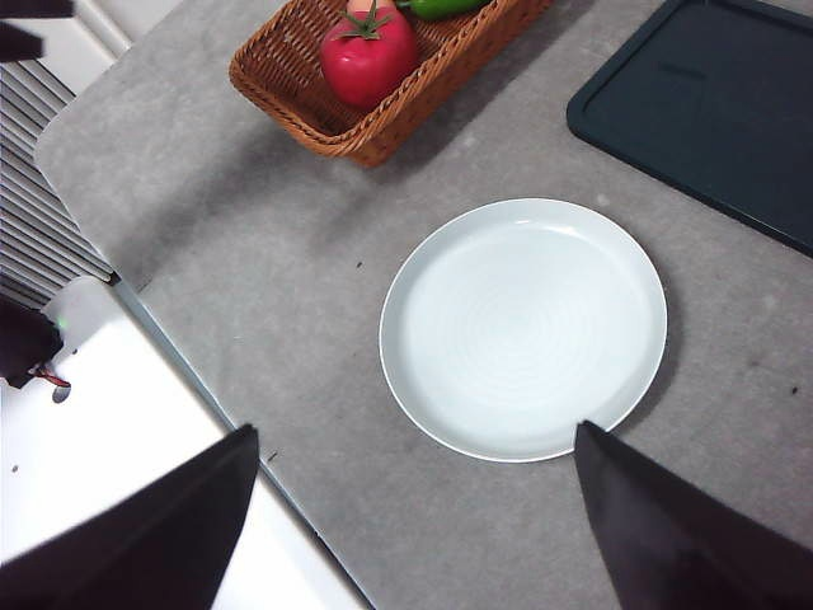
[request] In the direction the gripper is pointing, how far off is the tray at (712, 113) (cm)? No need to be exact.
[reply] The tray at (712, 113) is 32 cm ahead.
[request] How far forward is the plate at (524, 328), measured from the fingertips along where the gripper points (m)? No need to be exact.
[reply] Close to 0.25 m.
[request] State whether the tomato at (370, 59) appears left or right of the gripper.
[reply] Left for the tomato at (370, 59).
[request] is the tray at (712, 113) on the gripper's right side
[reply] Yep.
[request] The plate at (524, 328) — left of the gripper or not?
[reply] Nope.
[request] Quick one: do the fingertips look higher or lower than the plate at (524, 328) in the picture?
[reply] The fingertips are lower in the picture.
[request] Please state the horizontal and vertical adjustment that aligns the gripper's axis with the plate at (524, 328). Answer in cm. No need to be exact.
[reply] Go 7 cm right and 8 cm down.
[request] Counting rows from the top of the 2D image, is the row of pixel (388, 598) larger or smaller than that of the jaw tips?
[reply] The row number is larger for pixel (388, 598).
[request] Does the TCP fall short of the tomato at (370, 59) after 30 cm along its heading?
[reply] Yep.
